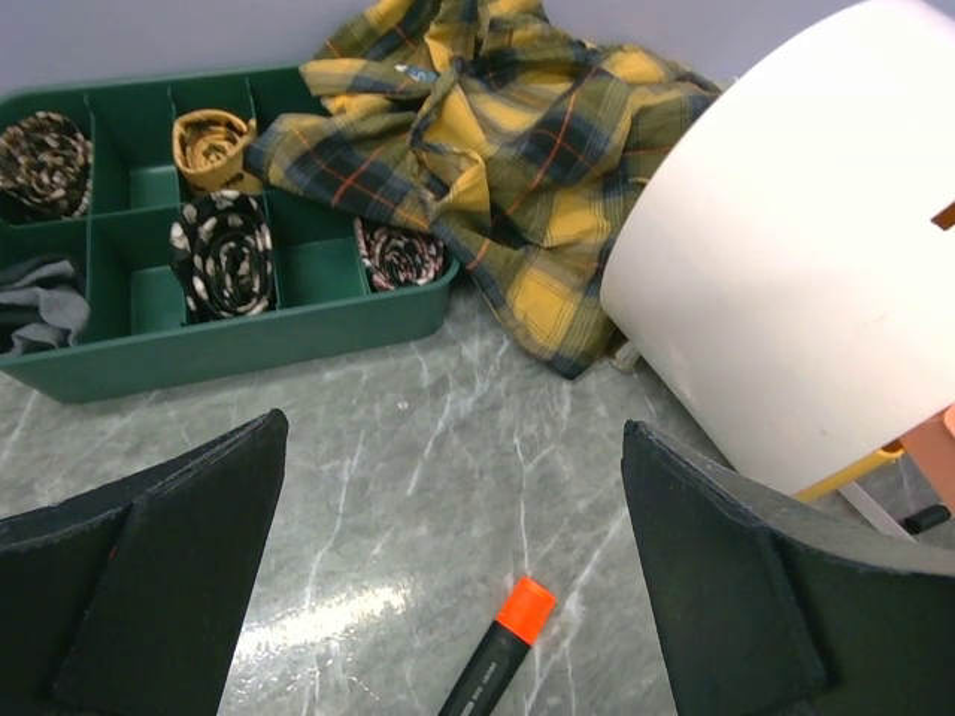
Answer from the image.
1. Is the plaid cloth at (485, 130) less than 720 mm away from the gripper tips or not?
yes
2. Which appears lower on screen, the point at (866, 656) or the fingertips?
the point at (866, 656)
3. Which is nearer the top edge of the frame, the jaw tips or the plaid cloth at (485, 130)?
the plaid cloth at (485, 130)
